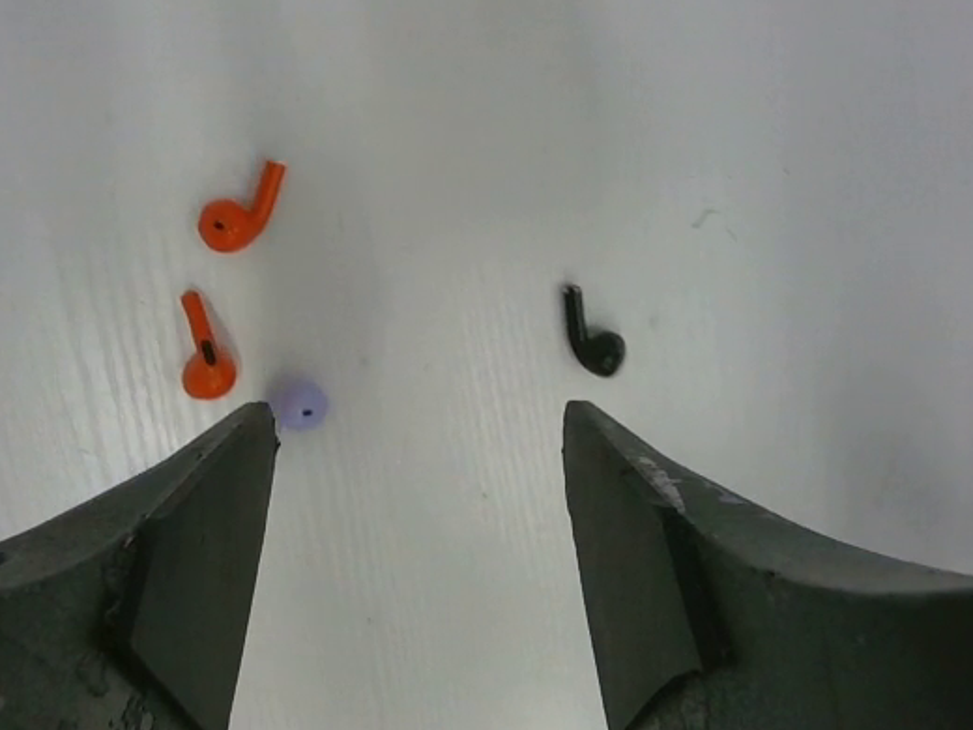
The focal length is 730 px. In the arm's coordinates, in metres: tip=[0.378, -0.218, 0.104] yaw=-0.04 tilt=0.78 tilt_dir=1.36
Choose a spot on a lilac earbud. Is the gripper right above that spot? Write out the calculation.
Lilac earbud: at (300, 407)
Spot straight below the gripper: (371, 355)
Error right in the picture ≈ -0.023 m
Error up in the picture ≈ -0.014 m
Picture right, in the arm's axes = (cos(yaw), sin(yaw)) = (cos(-0.04), sin(-0.04)) = (0.999, -0.040)
Picture up, in the arm's axes = (-sin(yaw), cos(yaw)) = (0.040, 0.999)
Move = error right · picture right + error up · picture up = -0.023 · (0.999, -0.040) + (-0.014) · (0.040, 0.999) = (-0.024, -0.013) m
Goal = tip + move = (0.378, -0.218) + (-0.024, -0.013) = (0.354, -0.231) m
Distance to move = √((-0.024)² + (-0.013)²) = 0.027 m
Lined up (within 0.02 m)? 0.027 ≥ 0.02, so no
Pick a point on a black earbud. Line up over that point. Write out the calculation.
Black earbud: at (592, 341)
Spot straight below the gripper: (371, 355)
Error right in the picture ≈ 0.072 m
Error up in the picture ≈ 0.003 m
Picture right, in the arm's axes = (cos(yaw), sin(yaw)) = (cos(-0.04), sin(-0.04)) = (0.999, -0.040)
Picture up, in the arm's axes = (-sin(yaw), cos(yaw)) = (0.040, 0.999)
Move = error right · picture right + error up · picture up = 0.072 · (0.999, -0.040) + 0.003 · (0.040, 0.999) = (0.072, 0.000) m
Goal = tip + move = (0.378, -0.218) + (0.072, 0.000) = (0.450, -0.218) m
Distance to move = √(0.072² + 0.000²) = 0.072 m
Already lined up (within 0.02 m)? 0.072 ≥ 0.02, so no
